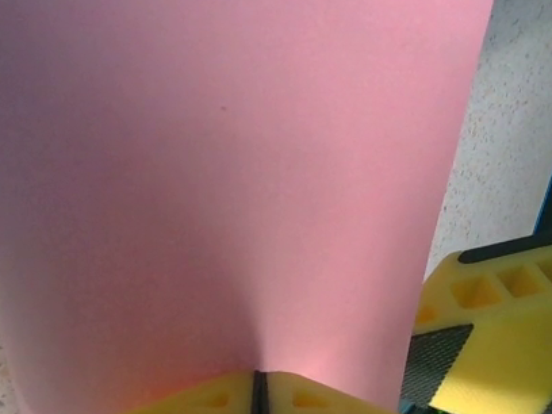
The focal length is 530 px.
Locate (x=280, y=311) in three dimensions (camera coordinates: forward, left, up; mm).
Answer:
(111, -1, -22)

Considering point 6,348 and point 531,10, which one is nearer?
point 6,348

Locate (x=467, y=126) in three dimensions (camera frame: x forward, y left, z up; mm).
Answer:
(288, -103, 43)

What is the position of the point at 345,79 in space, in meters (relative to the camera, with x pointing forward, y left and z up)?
(0.097, -0.013, 0.023)

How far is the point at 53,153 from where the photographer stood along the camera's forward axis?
0.085 metres

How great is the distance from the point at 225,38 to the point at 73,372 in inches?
2.82

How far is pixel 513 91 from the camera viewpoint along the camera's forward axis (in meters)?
0.332

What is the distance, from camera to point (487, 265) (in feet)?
0.464

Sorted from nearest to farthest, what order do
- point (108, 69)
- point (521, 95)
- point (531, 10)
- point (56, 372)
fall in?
point (108, 69), point (56, 372), point (531, 10), point (521, 95)

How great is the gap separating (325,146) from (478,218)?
30.3 centimetres

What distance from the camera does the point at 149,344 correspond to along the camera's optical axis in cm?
10.4

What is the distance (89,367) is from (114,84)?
0.057 metres

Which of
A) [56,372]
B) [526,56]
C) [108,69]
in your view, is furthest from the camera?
[526,56]

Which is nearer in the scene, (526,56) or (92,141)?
(92,141)

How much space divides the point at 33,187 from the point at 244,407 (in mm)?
50

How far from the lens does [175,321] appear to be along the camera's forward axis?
104 mm

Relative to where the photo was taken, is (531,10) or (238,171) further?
(531,10)

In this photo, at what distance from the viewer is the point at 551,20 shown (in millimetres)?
343

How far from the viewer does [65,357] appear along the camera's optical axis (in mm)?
103

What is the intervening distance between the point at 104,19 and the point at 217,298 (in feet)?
0.181

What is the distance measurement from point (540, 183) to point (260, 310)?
0.478 metres

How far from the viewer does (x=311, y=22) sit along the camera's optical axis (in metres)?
0.090

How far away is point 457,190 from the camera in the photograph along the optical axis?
1.032ft
